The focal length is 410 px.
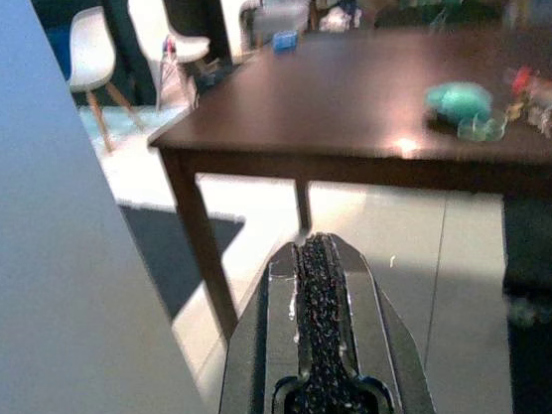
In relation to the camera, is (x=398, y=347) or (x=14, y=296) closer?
(x=398, y=347)

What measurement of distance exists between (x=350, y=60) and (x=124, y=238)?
0.823 meters

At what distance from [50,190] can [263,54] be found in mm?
1049

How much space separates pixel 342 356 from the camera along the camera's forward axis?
69mm

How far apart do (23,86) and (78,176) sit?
79 mm

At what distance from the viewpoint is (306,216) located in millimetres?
1517

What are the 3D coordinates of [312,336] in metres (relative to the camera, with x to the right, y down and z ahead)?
(0.006, 0.023, 0.072)

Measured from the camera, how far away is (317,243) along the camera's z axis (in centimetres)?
9.5

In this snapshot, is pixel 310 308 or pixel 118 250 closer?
pixel 310 308

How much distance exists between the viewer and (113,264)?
1.221 ft

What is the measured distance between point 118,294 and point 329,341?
1.155ft

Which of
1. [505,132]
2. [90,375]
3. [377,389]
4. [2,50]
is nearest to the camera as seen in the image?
[377,389]

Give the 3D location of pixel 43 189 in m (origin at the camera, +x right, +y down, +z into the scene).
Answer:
(-0.173, -0.013, 0.299)

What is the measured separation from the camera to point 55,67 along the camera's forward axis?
302 millimetres

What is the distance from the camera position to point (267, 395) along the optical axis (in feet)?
0.210

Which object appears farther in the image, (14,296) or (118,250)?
(118,250)

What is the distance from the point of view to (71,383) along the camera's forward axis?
0.332m

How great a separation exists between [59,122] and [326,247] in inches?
11.43

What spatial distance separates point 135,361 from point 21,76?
0.280 m

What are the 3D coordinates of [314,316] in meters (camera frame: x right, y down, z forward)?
(0.007, 0.020, 0.076)

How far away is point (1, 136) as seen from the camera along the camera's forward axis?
0.266 metres

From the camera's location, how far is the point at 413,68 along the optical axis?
0.875 metres

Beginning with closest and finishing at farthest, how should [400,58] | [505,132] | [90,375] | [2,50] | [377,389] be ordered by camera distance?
[377,389]
[2,50]
[90,375]
[505,132]
[400,58]
